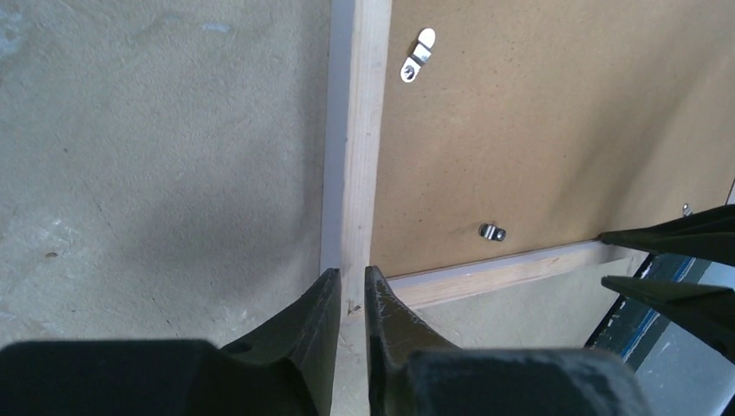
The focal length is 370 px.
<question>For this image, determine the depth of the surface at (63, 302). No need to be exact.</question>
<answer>Close to 13 centimetres.</answer>
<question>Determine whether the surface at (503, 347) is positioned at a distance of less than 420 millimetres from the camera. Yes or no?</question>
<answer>yes</answer>
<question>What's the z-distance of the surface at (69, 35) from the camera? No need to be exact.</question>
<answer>Looks like 11 centimetres.</answer>
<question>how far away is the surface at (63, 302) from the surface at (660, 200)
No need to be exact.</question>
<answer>39 centimetres</answer>
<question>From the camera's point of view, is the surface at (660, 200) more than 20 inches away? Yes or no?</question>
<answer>no</answer>
